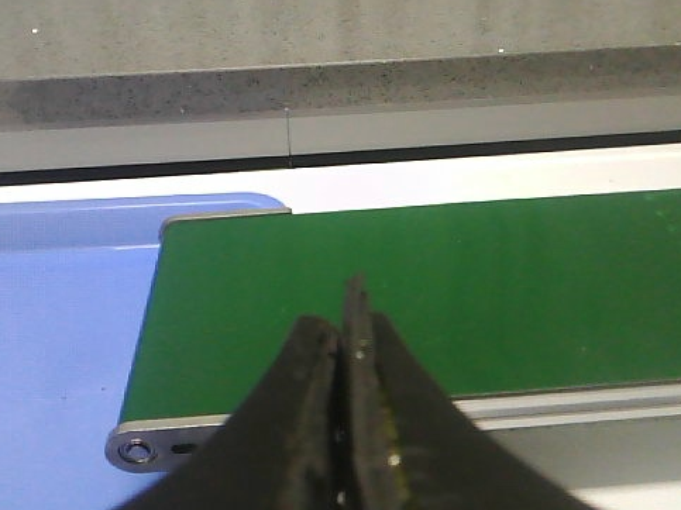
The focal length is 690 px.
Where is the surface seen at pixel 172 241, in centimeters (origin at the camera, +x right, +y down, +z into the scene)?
(-9.7, -0.8, 39.9)

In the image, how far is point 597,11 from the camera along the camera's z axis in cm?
61.6

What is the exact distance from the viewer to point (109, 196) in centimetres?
55.3

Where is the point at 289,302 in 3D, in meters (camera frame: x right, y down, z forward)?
(-0.026, 0.024, 0.358)

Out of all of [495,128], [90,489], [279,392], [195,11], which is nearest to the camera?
[279,392]

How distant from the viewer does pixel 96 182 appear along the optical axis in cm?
57.9

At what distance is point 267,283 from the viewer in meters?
0.370

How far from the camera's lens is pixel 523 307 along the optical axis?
34.8 cm

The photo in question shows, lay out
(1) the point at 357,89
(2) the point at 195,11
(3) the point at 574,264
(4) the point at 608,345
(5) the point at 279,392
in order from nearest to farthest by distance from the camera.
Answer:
(5) the point at 279,392
(4) the point at 608,345
(3) the point at 574,264
(1) the point at 357,89
(2) the point at 195,11

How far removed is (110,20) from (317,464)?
0.633 metres

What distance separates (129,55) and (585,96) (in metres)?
0.381

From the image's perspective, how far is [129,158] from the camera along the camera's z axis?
0.578 m

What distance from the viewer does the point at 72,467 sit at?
35.9 centimetres

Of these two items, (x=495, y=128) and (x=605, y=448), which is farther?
(x=495, y=128)

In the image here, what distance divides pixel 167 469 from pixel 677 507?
238 millimetres

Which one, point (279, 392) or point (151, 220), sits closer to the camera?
point (279, 392)

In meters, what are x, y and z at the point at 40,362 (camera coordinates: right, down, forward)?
(-0.177, 0.063, 0.416)

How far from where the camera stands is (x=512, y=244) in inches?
15.33

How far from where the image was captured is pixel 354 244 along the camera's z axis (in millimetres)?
394

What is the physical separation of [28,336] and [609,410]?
1.097 feet

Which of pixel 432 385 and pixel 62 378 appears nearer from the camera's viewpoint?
pixel 432 385

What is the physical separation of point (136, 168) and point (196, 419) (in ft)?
1.111

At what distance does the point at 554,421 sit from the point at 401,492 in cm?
26.7
